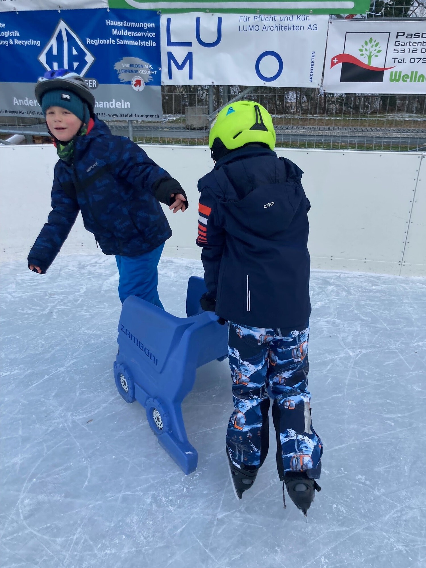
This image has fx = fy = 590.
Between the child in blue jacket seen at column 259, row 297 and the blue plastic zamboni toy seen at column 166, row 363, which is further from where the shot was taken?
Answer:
The blue plastic zamboni toy sits farther back.
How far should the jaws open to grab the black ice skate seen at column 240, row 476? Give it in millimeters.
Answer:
93 mm or so.
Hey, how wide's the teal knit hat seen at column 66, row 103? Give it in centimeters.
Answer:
Roughly 19.1 cm.
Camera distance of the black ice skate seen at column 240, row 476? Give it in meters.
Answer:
That's 2.012 m.
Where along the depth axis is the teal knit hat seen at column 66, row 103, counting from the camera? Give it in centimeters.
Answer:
The camera is 224.9 cm from the teal knit hat seen at column 66, row 103.
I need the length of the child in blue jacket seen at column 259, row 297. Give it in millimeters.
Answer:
About 1348 mm.
